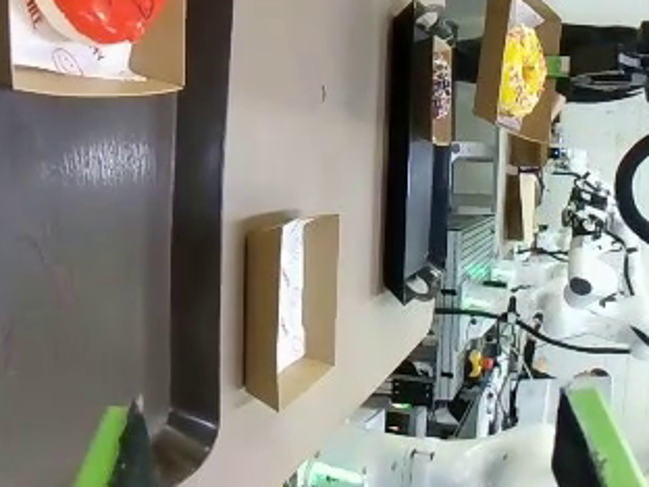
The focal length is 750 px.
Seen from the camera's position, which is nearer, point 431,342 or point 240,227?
point 240,227

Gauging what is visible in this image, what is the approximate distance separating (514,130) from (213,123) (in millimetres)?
374

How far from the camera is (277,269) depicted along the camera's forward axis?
0.568 meters

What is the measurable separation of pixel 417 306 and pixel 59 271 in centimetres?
86.8

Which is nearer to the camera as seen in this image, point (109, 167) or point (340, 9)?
point (109, 167)

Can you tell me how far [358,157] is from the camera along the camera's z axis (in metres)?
0.842

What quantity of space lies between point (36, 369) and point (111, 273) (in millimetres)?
76

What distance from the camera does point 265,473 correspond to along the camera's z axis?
63.8 centimetres

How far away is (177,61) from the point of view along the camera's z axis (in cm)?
38.4

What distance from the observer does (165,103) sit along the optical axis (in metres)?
0.441

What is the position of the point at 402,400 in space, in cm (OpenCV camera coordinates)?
(29.6, 61.2, 287.5)

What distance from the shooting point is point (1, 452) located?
329 millimetres

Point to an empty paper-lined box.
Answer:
(292, 309)

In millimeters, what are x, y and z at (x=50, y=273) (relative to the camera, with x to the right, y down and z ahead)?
(-136, 17, 361)

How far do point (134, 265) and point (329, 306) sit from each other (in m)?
0.287

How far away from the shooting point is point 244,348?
22.78 inches

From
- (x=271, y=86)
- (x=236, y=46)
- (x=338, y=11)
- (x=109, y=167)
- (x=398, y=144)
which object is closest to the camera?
(x=109, y=167)

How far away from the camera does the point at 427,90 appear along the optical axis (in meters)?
0.956
